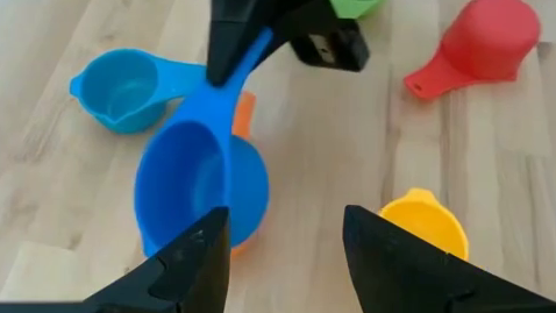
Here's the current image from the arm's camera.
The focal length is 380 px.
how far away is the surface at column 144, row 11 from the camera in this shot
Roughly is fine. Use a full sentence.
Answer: The surface at column 144, row 11 sits 41 centimetres from the camera.
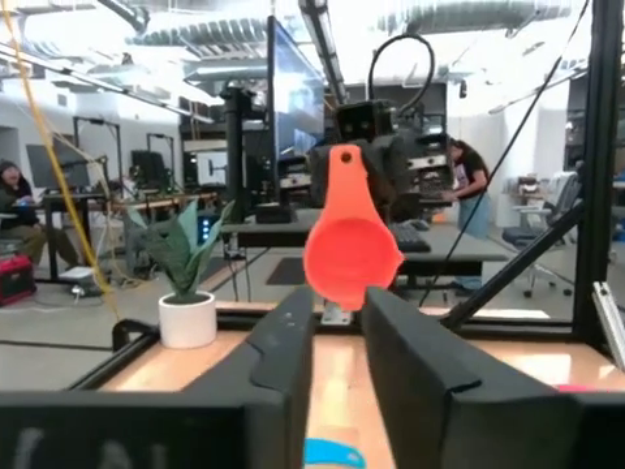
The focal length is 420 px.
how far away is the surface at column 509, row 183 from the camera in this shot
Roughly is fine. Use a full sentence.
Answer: The surface at column 509, row 183 sits 483 centimetres from the camera.
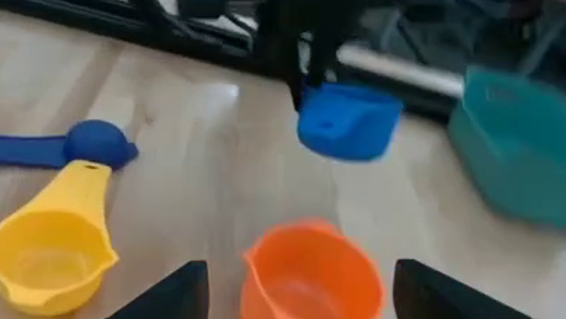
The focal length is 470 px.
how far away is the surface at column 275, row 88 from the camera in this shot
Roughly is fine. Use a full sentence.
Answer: The surface at column 275, row 88 sits 57 centimetres from the camera.
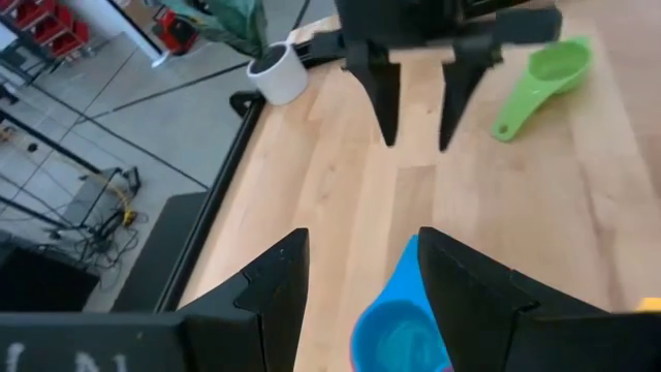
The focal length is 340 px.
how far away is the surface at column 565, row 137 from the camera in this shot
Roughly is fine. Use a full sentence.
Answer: The surface at column 565, row 137 sits 35 centimetres from the camera.
